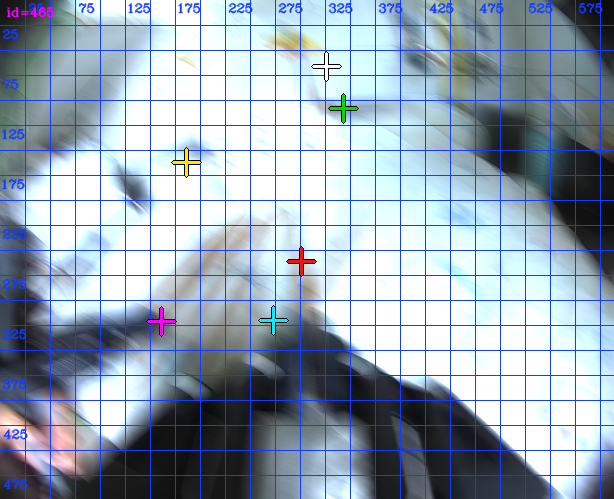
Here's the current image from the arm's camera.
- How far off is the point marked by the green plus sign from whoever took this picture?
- 39.3 cm.
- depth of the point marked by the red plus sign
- The camera is 18.6 cm from the point marked by the red plus sign.
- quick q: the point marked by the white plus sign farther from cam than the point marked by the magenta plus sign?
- yes
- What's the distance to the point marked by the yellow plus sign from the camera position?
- It's 48.9 cm away.
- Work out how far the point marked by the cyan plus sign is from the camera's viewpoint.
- Close to 15.6 cm.
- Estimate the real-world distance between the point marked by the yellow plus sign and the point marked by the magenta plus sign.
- Roughly 47.2 cm in a straight line.
